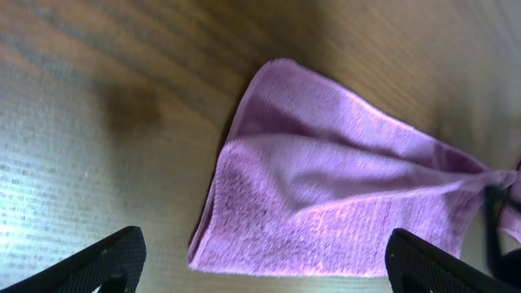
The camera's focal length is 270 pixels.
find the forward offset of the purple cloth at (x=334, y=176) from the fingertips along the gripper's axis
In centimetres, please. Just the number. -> 11
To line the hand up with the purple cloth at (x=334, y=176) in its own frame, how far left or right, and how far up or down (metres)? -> right: 0.06; down: 0.04
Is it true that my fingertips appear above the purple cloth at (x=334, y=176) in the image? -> no
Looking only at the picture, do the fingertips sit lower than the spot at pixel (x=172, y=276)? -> no
